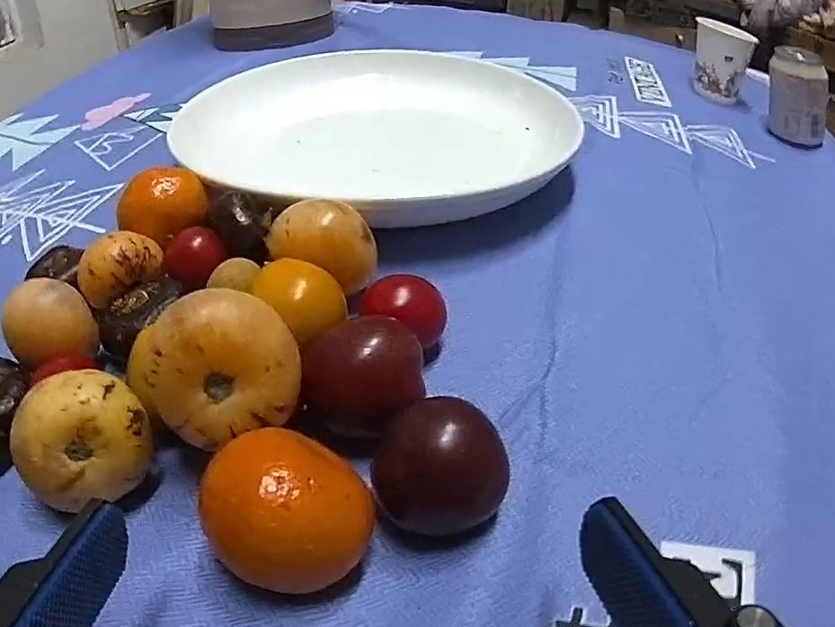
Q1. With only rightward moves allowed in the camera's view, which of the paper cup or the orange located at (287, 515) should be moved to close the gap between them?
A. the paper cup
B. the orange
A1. B

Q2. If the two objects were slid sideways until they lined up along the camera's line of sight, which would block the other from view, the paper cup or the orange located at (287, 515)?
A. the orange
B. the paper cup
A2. A

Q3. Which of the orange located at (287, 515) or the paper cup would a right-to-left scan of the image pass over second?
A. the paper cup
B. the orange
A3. B

